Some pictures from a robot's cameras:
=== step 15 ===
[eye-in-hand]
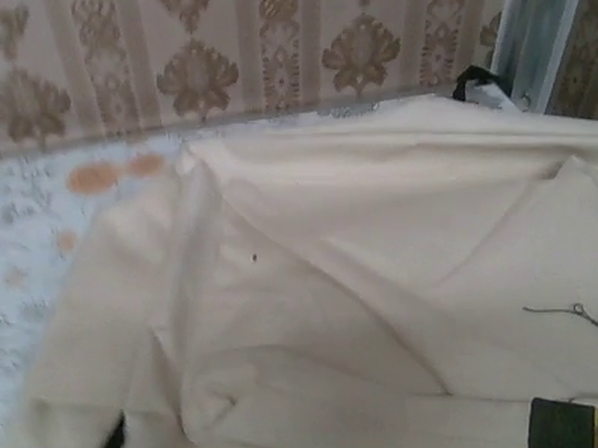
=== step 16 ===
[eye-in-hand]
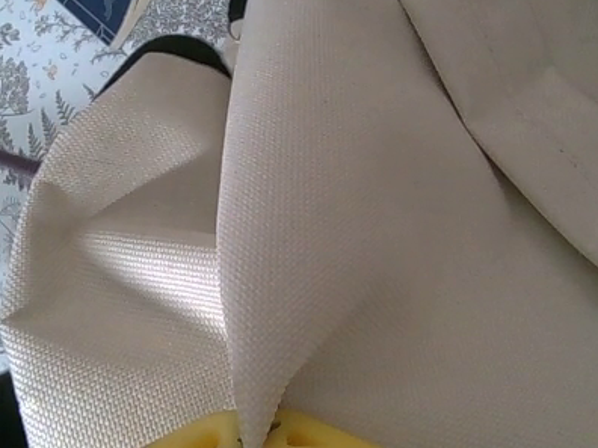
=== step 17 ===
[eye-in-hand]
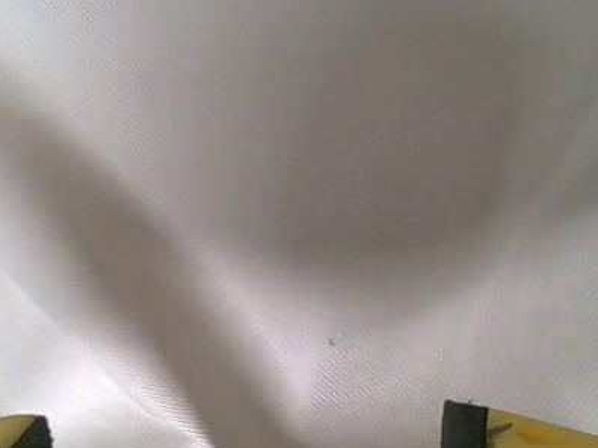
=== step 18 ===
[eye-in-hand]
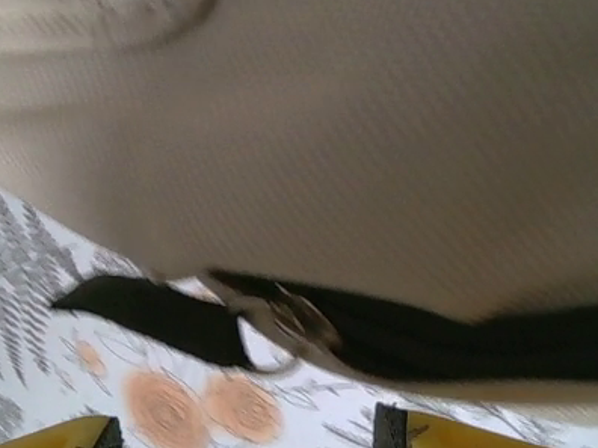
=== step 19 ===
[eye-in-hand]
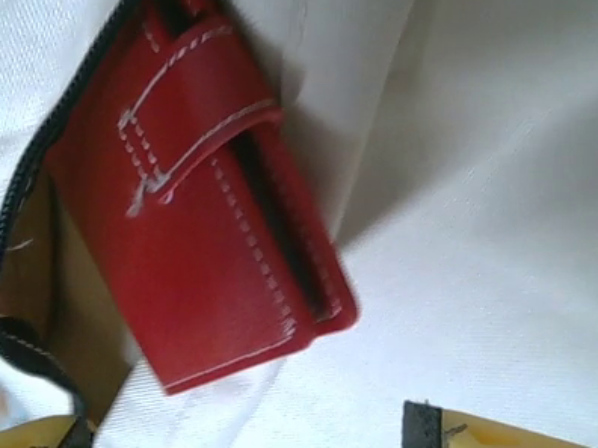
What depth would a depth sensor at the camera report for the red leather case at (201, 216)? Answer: About 0.122 meters from the camera.
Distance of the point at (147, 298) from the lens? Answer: I'd estimate 0.142 meters.
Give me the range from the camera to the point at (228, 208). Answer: 0.117 meters or so.
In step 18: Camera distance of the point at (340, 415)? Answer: Depth: 0.190 meters.
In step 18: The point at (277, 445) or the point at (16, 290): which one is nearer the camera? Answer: Should be the point at (277, 445).
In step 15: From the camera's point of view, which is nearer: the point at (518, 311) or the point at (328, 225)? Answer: The point at (518, 311) is nearer.
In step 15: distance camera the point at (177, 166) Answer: The camera is 0.398 meters from the point at (177, 166).
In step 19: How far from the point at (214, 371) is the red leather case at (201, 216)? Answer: Just about 0.038 meters.
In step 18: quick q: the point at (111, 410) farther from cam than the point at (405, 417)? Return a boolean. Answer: true
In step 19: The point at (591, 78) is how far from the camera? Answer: Maybe 0.117 meters.
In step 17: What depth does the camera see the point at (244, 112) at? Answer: Estimated at 0.142 meters.
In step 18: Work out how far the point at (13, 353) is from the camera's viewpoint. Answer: That's 0.269 meters.
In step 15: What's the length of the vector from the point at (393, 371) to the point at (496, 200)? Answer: Roughly 0.128 meters.
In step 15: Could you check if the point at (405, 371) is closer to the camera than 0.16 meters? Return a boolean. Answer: false
